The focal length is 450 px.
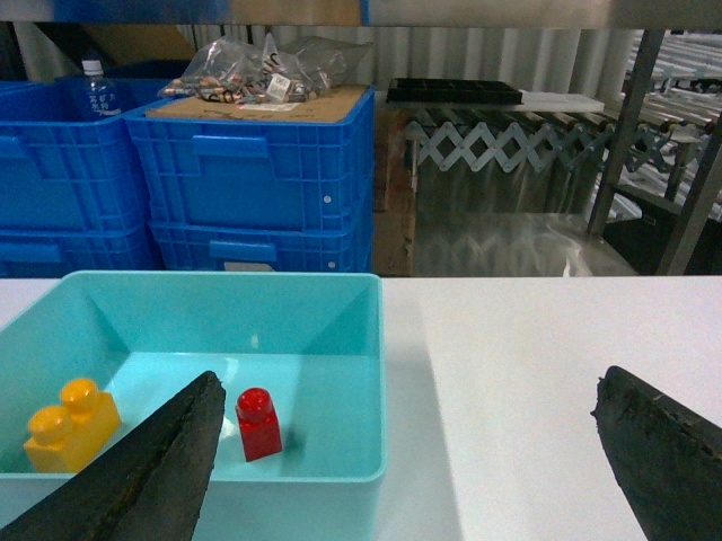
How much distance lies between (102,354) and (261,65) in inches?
22.30

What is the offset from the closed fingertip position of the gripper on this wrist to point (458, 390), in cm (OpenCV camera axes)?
(8.4, 8.8, 36.0)

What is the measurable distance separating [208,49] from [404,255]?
613 mm

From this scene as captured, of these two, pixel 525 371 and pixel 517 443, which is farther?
pixel 525 371

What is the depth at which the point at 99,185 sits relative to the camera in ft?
2.072

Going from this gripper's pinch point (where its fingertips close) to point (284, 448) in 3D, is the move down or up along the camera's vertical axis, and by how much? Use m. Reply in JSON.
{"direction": "down", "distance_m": 0.120}

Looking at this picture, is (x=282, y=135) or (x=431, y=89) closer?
(x=282, y=135)

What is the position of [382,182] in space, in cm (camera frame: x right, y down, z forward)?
(3.7, -23.1, 104.4)

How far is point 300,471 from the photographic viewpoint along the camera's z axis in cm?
37.0

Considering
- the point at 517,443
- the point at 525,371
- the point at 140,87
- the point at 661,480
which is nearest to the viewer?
the point at 661,480

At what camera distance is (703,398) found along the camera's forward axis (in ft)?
1.516

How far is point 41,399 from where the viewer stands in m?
0.400

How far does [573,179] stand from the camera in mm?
2168

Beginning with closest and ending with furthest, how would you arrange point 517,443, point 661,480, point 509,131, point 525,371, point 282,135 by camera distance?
point 661,480 → point 517,443 → point 525,371 → point 282,135 → point 509,131

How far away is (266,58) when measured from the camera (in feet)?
2.608

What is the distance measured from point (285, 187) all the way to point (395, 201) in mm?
515

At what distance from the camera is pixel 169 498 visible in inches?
2.96

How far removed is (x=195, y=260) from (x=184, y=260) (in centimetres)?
1.9

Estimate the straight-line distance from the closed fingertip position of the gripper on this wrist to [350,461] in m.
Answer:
0.308

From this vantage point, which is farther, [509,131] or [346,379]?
[509,131]

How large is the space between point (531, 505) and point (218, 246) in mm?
537

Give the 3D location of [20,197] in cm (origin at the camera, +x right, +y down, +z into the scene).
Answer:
(-49.0, -12.0, 64.2)

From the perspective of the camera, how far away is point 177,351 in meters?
0.495

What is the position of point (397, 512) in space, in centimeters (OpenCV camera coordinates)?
(2.4, 17.7, 34.8)

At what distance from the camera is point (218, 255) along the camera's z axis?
0.696 meters

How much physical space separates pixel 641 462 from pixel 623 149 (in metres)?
1.404

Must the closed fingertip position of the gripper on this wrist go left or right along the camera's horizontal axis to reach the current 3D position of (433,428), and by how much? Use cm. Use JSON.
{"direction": "right", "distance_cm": 5.3}
